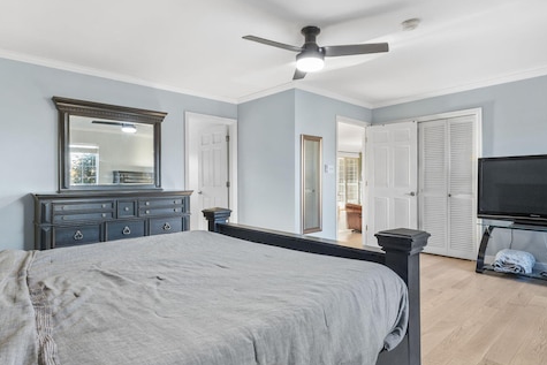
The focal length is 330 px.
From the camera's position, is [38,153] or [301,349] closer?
[301,349]

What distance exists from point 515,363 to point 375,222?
11.4 ft

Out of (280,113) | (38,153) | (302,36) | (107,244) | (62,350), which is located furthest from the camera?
(280,113)

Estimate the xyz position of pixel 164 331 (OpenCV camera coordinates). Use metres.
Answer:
(-0.31, 0.42, 0.94)

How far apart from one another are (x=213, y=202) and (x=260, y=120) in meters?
1.61

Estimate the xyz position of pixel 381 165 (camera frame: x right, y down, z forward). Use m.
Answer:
(1.78, -0.28, 5.36)

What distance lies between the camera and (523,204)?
12.2 feet

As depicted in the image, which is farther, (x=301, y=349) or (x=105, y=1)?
(x=105, y=1)

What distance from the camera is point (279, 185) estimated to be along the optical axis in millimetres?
4676

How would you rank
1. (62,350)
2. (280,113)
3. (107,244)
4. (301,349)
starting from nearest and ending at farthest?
1. (62,350)
2. (301,349)
3. (107,244)
4. (280,113)

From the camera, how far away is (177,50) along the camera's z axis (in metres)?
3.39

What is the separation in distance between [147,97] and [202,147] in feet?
5.07

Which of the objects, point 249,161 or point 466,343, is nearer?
point 466,343

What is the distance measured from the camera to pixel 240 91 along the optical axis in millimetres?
4875

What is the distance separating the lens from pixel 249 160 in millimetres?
5153

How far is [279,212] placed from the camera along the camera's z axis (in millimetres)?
4689

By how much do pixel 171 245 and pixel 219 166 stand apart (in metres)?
3.38

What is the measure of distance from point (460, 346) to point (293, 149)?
2934 mm

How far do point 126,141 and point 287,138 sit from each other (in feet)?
6.76

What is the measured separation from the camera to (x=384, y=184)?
5333 mm

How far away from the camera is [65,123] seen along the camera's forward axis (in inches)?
148

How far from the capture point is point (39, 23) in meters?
2.85

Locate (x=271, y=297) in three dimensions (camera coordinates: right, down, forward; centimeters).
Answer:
(-1, 42, 120)
